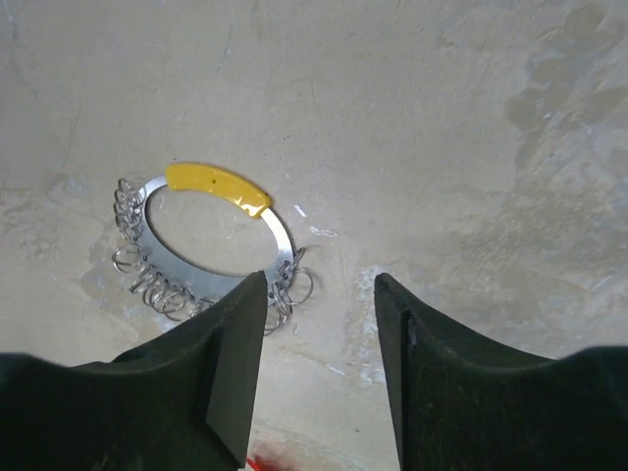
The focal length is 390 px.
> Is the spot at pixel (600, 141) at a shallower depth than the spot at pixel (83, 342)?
Yes
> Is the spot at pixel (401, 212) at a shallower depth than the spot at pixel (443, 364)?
No
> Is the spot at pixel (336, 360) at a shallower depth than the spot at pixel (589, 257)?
No
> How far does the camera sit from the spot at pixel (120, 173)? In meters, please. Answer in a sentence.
Its depth is about 0.281 meters.
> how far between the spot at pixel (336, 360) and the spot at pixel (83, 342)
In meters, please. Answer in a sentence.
I'd say 0.222 meters.
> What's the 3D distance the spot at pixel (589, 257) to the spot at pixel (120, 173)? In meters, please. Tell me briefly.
Estimated: 0.298 meters.
